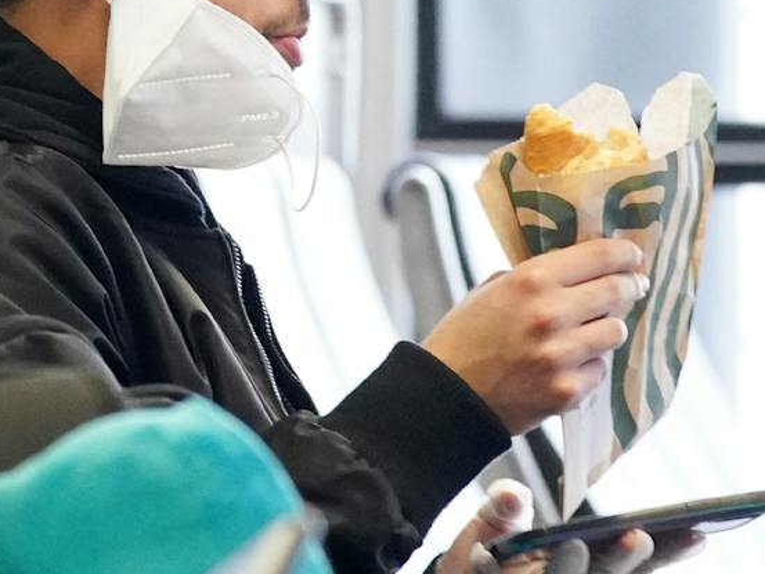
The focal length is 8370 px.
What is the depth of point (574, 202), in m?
3.492
